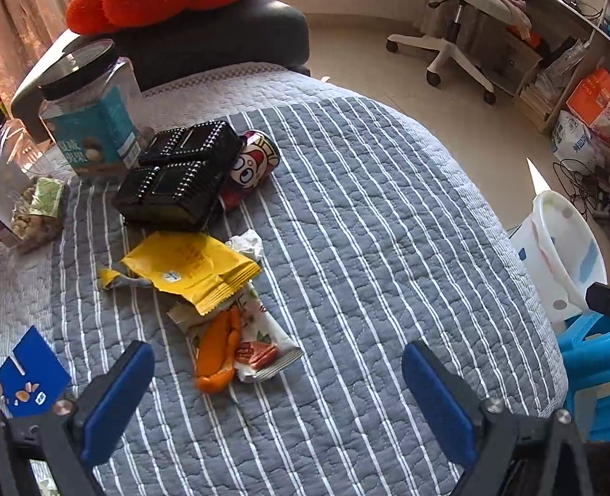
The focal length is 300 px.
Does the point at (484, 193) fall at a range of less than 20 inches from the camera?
no
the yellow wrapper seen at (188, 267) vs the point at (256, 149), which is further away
point at (256, 149)
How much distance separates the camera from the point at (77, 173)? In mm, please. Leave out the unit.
275
